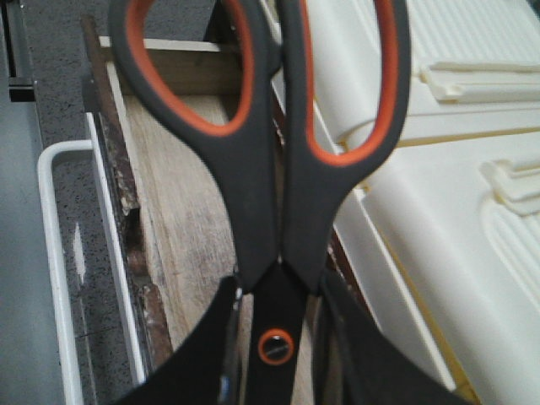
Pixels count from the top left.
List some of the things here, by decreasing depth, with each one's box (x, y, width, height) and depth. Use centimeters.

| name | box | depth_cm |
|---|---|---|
| wooden box | [83, 19, 229, 385] | 27.2 |
| white metal frame | [37, 113, 108, 292] | 23.0 |
| white plastic container | [308, 0, 232, 405] | 17.1 |

